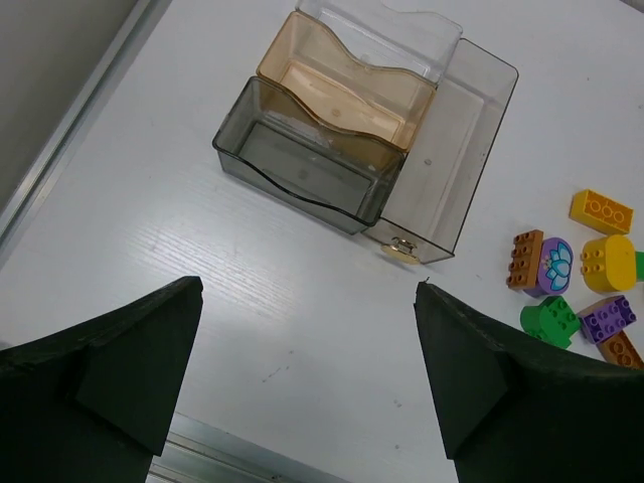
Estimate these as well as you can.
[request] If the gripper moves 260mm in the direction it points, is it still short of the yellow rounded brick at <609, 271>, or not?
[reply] no
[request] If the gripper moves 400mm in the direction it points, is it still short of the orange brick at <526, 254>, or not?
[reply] no
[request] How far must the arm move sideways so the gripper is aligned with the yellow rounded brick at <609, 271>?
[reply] 31.8cm right
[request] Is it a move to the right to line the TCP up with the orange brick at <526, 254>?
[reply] yes
